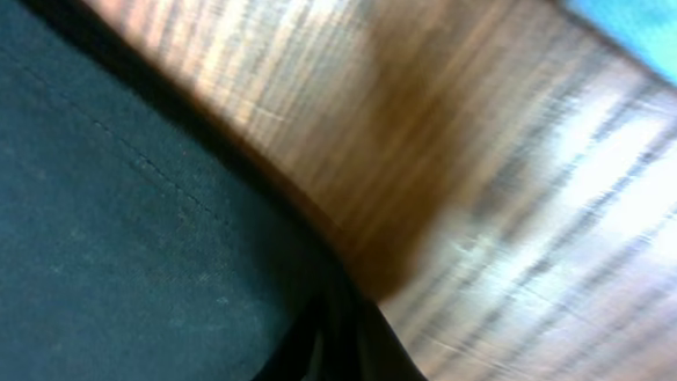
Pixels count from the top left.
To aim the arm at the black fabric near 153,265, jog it 5.0 cm left and 0.7 cm up.
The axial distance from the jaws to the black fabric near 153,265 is 1.0 cm.
